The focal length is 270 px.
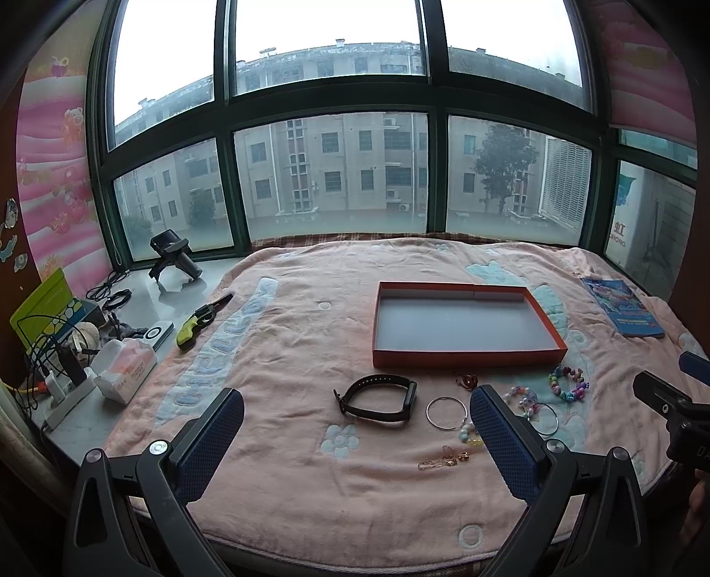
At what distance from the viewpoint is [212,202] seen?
0.747 m

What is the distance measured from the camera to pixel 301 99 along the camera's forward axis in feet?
1.811

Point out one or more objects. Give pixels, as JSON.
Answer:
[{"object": "thin gold chain", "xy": [442, 462]}]

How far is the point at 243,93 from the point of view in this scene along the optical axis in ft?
1.822

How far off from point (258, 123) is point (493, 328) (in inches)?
30.26

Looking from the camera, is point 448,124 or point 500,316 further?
point 448,124

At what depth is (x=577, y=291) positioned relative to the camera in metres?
0.493

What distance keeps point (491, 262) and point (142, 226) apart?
47.57 inches

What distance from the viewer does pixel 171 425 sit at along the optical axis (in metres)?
0.282

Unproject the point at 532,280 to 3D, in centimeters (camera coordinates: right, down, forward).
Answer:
(42.0, -6.8, 55.1)

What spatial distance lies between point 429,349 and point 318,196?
571mm

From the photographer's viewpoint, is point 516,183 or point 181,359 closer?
point 181,359

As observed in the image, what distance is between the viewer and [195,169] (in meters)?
0.681

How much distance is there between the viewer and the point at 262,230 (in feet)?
2.655

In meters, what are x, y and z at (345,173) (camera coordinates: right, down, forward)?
(-0.028, -0.383, 0.706)

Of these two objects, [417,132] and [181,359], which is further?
[417,132]

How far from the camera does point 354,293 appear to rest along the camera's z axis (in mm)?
534

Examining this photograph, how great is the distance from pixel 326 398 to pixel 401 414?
0.097 m
